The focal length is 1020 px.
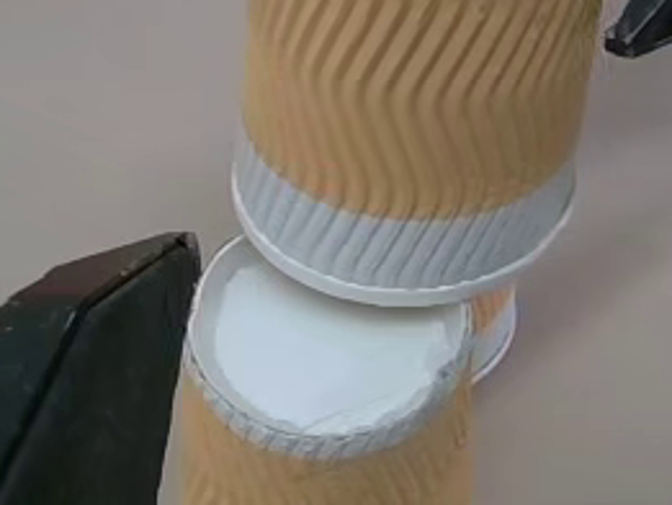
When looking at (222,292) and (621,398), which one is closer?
(222,292)

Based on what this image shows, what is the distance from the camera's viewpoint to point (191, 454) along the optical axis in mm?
188

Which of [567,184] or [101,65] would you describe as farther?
[101,65]

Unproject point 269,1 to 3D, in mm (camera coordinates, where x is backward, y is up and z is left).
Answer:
(-154, 38, 10)

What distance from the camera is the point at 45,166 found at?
32.0 cm

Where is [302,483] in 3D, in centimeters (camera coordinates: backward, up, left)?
(-17.1, -3.8, 0.5)

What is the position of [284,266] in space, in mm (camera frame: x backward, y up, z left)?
(-176, -2, 8)

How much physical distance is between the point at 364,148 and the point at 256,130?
0.022 metres

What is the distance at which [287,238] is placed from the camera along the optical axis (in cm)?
17.3

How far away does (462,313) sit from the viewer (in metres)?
0.178

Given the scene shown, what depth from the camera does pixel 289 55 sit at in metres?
0.154

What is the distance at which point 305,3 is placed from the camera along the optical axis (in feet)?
0.486

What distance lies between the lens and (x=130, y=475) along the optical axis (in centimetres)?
8.5

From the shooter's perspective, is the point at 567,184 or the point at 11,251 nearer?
the point at 567,184

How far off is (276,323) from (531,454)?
10.4 cm

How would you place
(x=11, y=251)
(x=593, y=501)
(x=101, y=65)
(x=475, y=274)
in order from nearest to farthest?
(x=475, y=274) → (x=593, y=501) → (x=11, y=251) → (x=101, y=65)

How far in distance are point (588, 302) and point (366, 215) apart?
0.464ft

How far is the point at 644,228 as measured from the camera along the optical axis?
305 millimetres

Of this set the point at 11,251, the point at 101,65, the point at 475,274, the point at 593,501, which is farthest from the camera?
the point at 101,65

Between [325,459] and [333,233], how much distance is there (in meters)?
0.037

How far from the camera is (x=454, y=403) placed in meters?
0.176

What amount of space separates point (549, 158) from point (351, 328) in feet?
0.147
